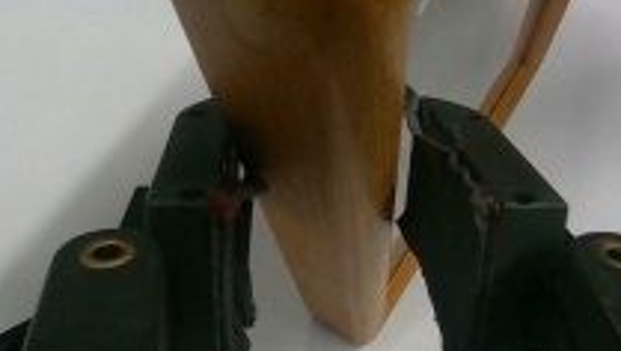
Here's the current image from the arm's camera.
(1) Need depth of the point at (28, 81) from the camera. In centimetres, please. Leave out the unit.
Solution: 23.9
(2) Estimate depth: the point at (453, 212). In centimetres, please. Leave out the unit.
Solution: 8.5
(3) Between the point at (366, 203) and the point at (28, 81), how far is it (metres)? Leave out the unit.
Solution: 0.192
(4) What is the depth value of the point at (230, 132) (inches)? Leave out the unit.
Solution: 3.7
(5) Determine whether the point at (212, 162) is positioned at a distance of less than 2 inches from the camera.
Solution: no
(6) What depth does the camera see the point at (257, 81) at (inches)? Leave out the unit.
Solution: 2.9
